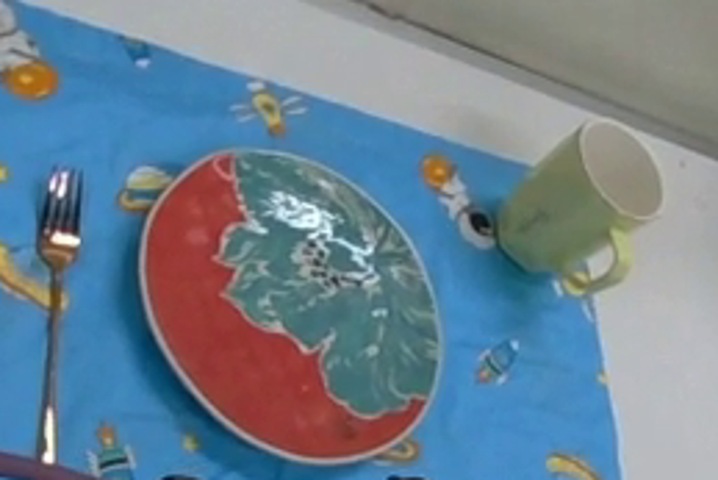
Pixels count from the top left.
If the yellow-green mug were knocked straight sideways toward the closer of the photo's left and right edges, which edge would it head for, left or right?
right
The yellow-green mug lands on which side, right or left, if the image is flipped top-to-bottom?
right
